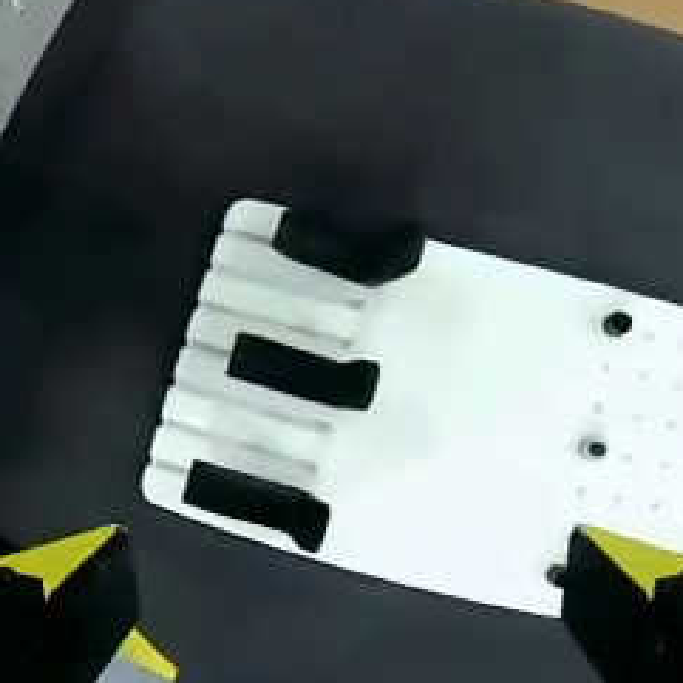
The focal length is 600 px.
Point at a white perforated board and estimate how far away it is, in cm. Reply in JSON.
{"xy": [457, 486], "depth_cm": 25.9}
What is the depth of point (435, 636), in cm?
24.9
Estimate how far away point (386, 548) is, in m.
0.26
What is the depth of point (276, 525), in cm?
24.1
